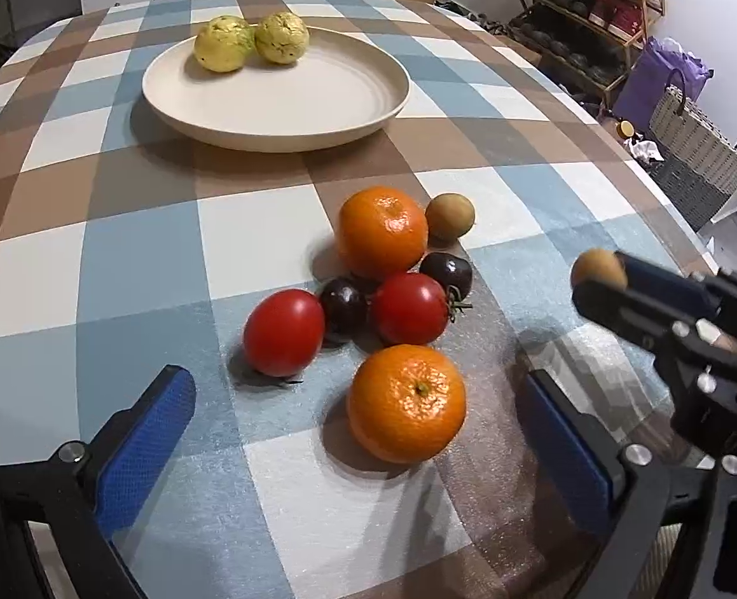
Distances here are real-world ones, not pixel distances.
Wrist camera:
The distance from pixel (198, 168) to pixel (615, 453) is 23.4 cm.
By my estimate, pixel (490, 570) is 12.0 cm from the camera.
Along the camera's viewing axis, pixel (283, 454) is 13.4 cm out.
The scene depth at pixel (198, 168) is 20.5 cm.
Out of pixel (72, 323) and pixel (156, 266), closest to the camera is pixel (72, 323).
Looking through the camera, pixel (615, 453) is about 6.9 cm away.
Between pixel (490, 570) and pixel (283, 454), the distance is 9.3 cm.
